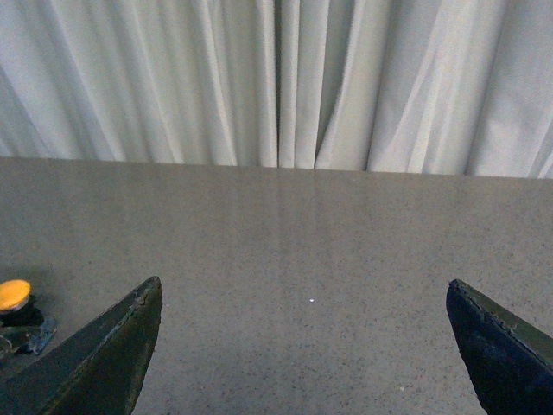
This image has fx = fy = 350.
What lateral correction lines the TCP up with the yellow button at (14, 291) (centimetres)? 26 to the left
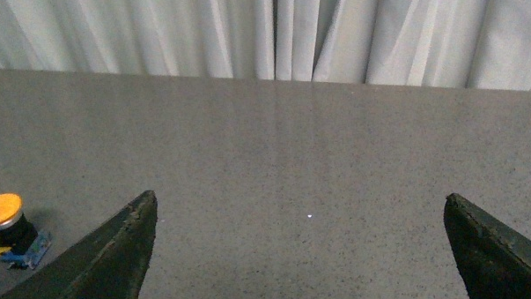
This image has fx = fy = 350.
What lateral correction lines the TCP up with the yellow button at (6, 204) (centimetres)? 26 to the left
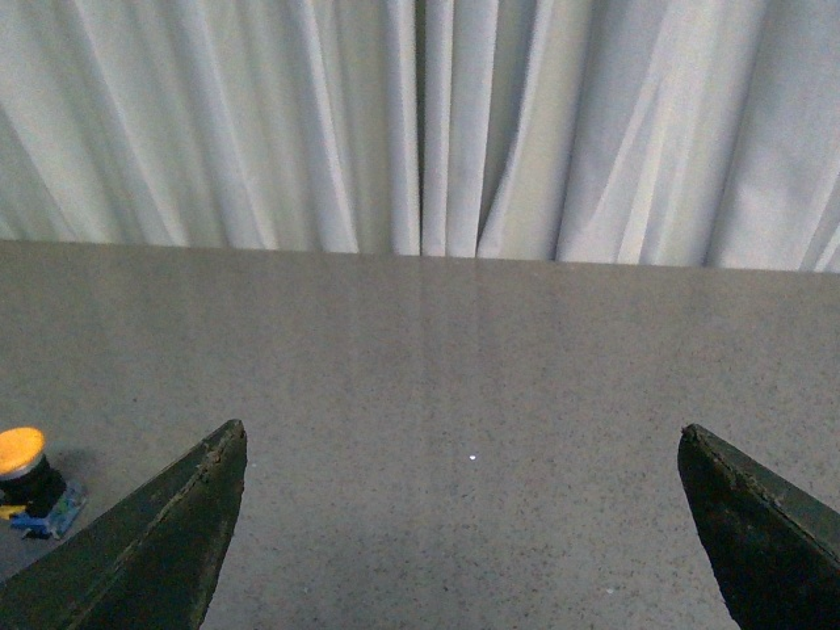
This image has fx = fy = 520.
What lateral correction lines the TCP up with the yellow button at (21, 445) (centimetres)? 25 to the left
